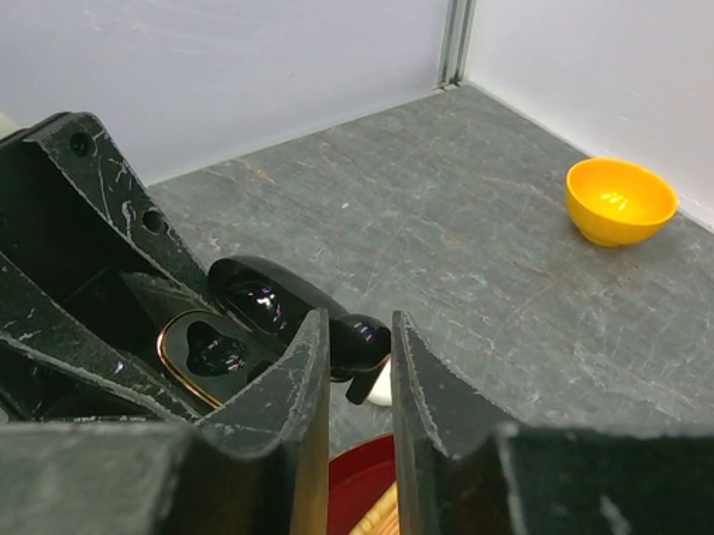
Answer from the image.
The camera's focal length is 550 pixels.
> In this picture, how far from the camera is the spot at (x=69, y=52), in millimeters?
The spot at (x=69, y=52) sits about 575 millimeters away.
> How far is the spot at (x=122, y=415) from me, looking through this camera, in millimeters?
I'd say 173 millimeters.
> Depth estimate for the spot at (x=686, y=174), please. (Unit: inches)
About 25.4 inches from the camera.
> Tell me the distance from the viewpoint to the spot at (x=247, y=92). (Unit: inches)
Its depth is about 28.4 inches.
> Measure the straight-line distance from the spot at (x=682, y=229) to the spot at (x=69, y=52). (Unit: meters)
approx 0.697 meters
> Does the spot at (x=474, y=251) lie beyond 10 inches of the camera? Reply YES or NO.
YES
